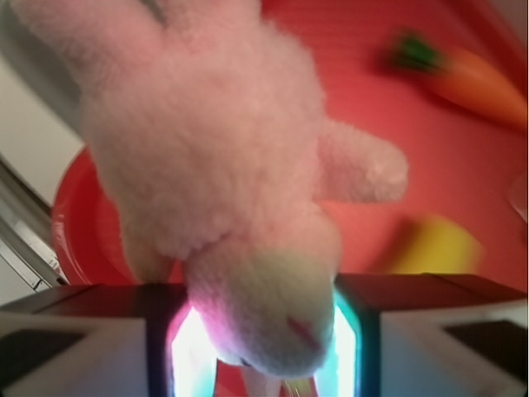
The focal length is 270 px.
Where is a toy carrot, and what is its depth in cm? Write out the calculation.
Position in the image: (459, 76)
Edges: (453, 101), (476, 55)
Size in the image = sqrt((476 - 453)^2 + (101 - 55)^2) = 51 px
Actual size: about 2.7 cm
Depth = focal length * actual size / size in the image = 270 * 2.7 / 51 = 14.3 cm
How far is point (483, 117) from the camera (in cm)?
16.3
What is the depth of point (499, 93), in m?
0.142
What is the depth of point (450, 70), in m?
0.139
